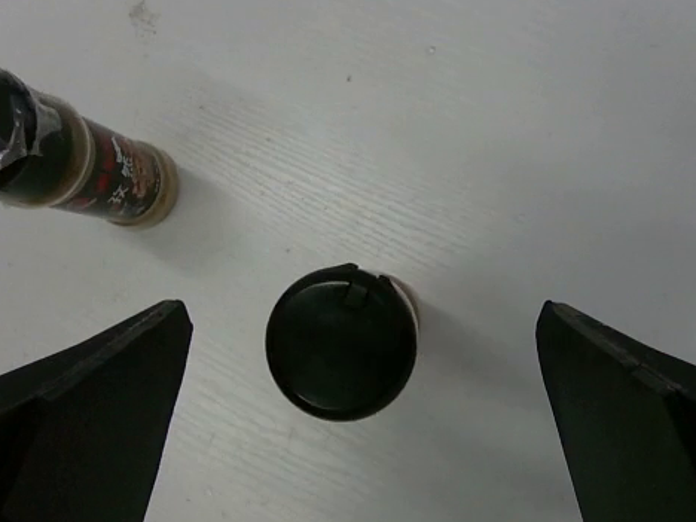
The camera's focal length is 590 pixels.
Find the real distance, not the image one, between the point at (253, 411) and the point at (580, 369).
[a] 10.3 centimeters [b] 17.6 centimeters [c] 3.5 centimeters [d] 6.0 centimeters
b
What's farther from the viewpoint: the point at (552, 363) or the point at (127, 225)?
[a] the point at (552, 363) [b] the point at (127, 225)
b
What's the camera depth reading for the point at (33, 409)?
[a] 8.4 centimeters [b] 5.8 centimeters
a
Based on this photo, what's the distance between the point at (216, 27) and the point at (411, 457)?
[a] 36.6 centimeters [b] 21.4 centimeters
b
